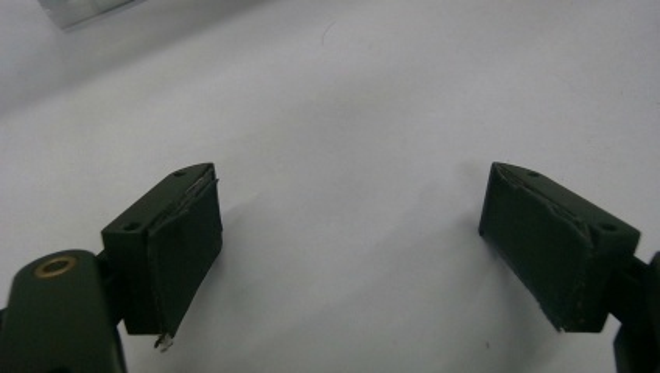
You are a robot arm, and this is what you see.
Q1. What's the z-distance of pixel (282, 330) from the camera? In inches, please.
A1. 3.7

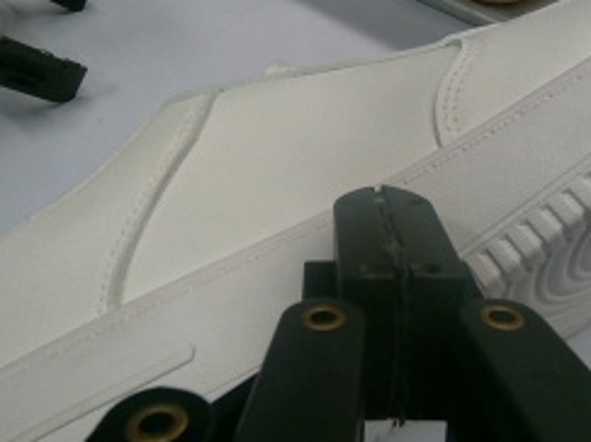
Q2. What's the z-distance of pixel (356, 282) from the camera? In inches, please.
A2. 3.0

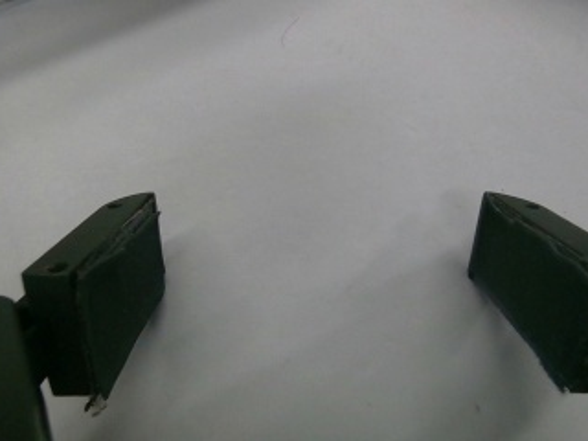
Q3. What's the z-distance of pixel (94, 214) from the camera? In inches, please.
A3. 3.2

